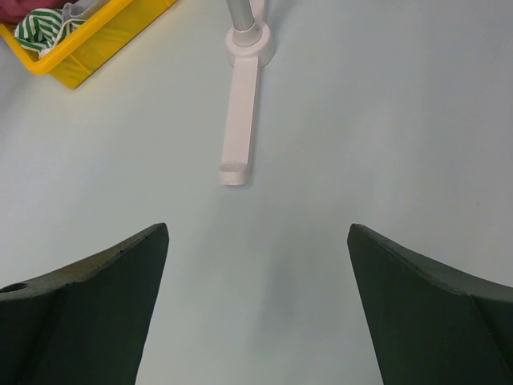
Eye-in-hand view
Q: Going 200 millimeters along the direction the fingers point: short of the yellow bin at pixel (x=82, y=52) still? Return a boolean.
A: true
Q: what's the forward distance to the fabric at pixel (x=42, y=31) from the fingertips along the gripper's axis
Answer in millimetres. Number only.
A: 320
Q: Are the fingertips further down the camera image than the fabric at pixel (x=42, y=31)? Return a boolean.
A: true
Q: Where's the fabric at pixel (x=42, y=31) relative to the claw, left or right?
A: left
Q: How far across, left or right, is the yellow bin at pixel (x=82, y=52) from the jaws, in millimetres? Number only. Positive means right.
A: -231
